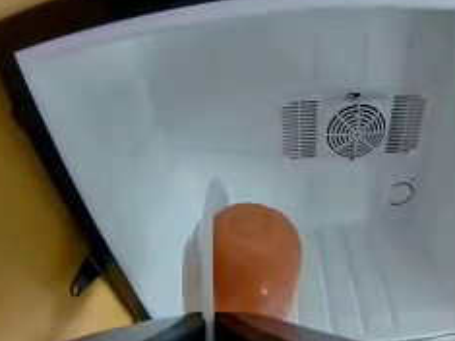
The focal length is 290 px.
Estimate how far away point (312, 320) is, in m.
0.338
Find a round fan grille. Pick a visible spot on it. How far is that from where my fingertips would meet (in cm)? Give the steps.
Where the fingertips would meet: pixel (227, 305), depth ≈ 11.0 cm
Round fan grille: pixel (355, 128), depth ≈ 36.5 cm
Forward = object depth - fingertip depth = 36.5 - 11.0 = 25.5 cm
Right of the fingertips ≈ 18.9 cm
Down from the fingertips ≈ -11.0 cm
Straight-line distance = √(forward² + right² + down²) = √(25.5² + 18.9² + (-11.0)²) = 33.6 cm
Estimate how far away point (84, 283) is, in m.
0.244
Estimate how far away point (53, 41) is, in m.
0.142
